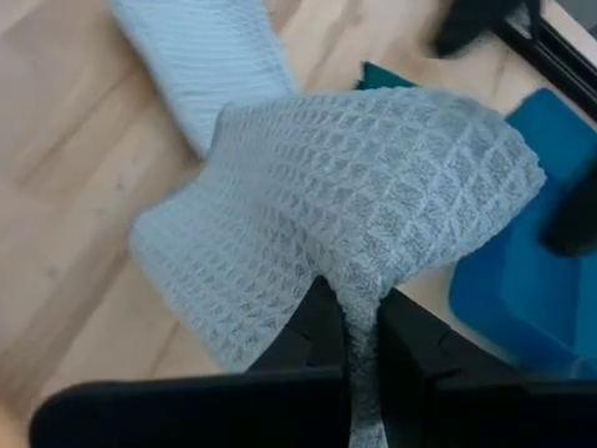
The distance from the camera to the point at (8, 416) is 8 inches.
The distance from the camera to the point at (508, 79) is 19 inches.
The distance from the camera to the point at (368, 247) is 4 inches.
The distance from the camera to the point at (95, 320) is 9 inches.
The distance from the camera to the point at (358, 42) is 16 inches.
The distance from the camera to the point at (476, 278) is 13 inches.
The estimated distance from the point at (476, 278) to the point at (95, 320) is 11 inches.
